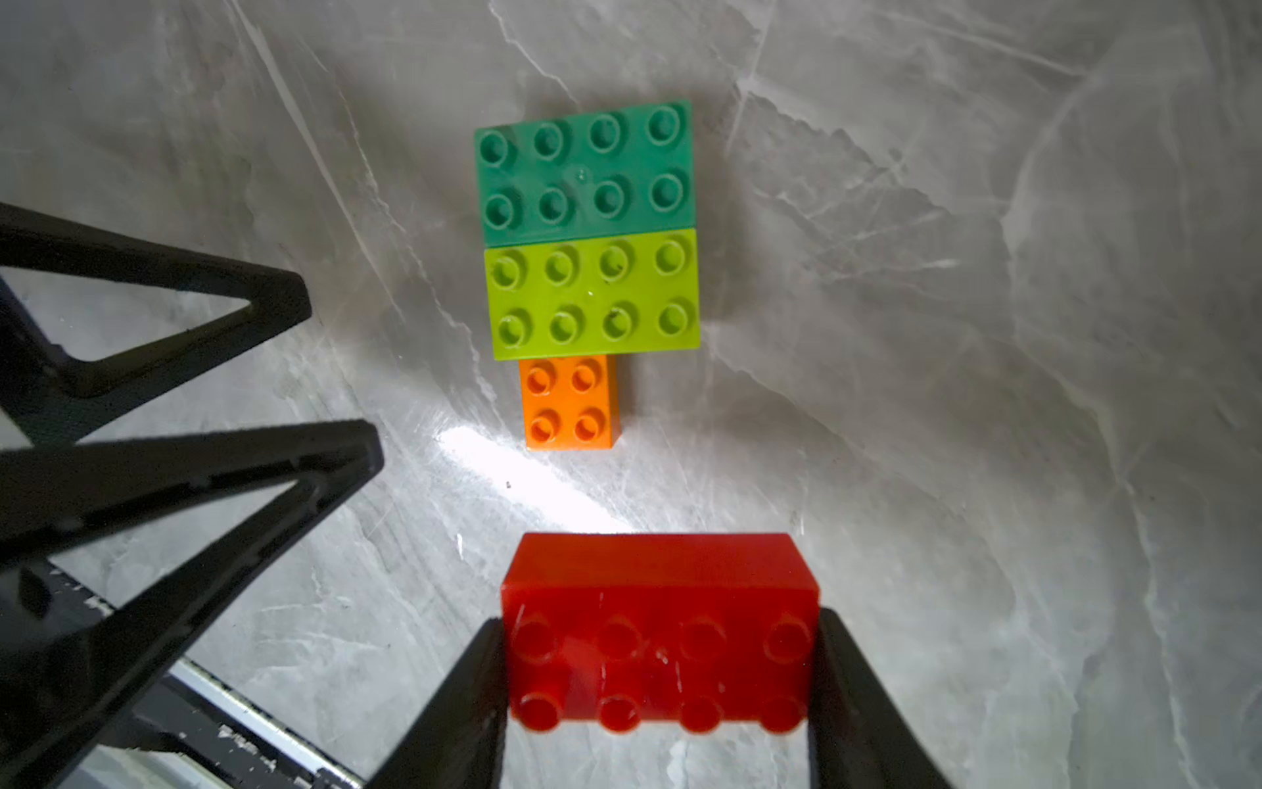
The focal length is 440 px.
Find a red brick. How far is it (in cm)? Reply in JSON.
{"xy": [658, 629], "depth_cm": 8.6}
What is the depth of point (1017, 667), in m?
0.164
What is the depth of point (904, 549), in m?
0.165
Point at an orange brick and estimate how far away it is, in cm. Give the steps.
Position in the image: (571, 402)
Endpoints: (523, 408), (618, 400)
Size in pixels = √((618 - 523)² + (408 - 400)²) = 95 px
True size ≈ 3.4 cm
Distance = focal length × true size / size in pixels = 440 × 3.4 / 95 = 15.7 cm
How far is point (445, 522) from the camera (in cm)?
19.1
